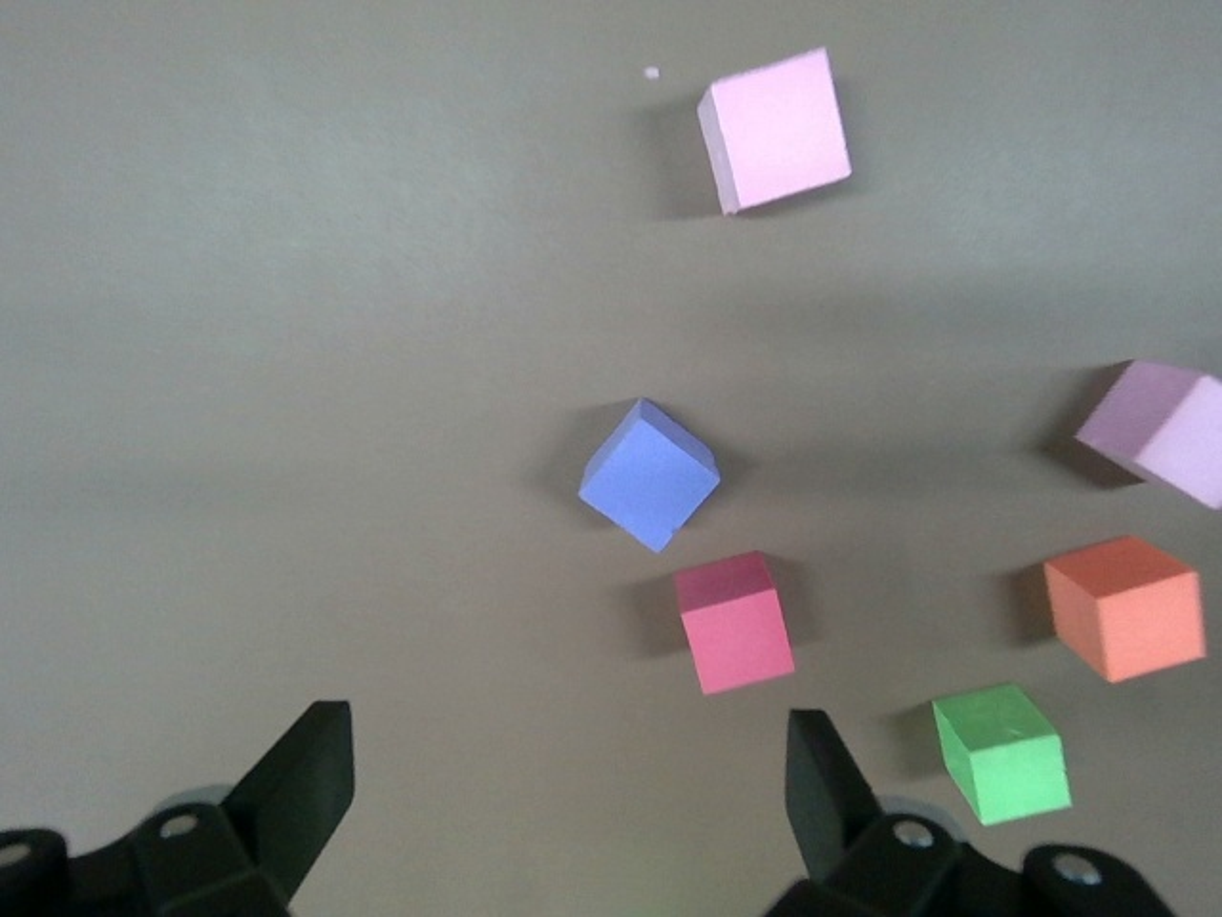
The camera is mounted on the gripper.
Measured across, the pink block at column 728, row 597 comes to six centimetres.
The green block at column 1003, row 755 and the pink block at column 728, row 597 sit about twenty-one centimetres from each other.
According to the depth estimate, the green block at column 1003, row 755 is forty-eight centimetres from the camera.
